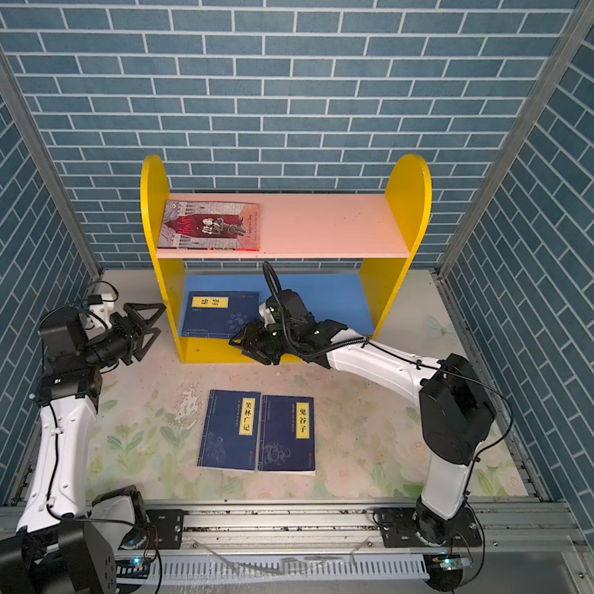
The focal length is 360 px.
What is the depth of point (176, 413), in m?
0.92
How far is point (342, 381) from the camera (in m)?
0.98
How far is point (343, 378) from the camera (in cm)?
98.5
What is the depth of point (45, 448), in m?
0.47
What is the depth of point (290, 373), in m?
1.00
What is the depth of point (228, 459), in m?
0.83
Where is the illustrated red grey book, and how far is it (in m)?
(212, 226), 0.741 m
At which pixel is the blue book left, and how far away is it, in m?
(230, 429), 0.872 m
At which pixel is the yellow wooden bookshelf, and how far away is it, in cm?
(210, 251), 70.1 cm
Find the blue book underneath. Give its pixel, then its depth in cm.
(287, 445), 85.6 cm
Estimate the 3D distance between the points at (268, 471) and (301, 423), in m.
0.14
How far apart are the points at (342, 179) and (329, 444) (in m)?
0.71
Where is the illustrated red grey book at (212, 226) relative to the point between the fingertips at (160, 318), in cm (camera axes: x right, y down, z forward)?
11.1, -18.7, -1.6
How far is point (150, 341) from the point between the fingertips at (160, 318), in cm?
5.4
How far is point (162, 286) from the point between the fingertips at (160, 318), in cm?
6.6
